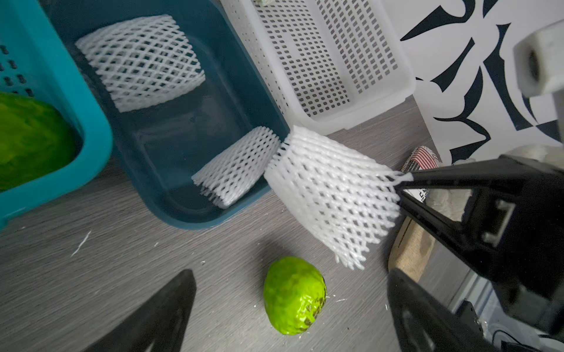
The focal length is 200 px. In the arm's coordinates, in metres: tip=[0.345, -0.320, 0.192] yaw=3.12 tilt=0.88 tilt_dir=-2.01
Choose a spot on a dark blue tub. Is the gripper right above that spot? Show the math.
Dark blue tub: pixel (169, 137)
Spot straight below the gripper: (225, 253)
Offset right in the image ≈ -0.080 m
Offset up in the image ≈ 0.125 m
Image right, in the arm's axes = (cos(yaw), sin(yaw)) = (cos(3.12), sin(3.12)) = (-1.000, 0.022)
Image up, in the arm's axes = (-sin(yaw), cos(yaw)) = (-0.022, -1.000)
Move = offset right · image right + offset up · image up = -0.080 · (-1.000, 0.022) + 0.125 · (-0.022, -1.000) = (0.077, -0.127) m
Target = tip + move = (0.345, -0.320) + (0.077, -0.127) = (0.422, -0.447) m
Length of the move = √(0.077² + (-0.127)²) = 0.149 m
Lined up (within 0.02 m)? 0.149 ≥ 0.02, so no
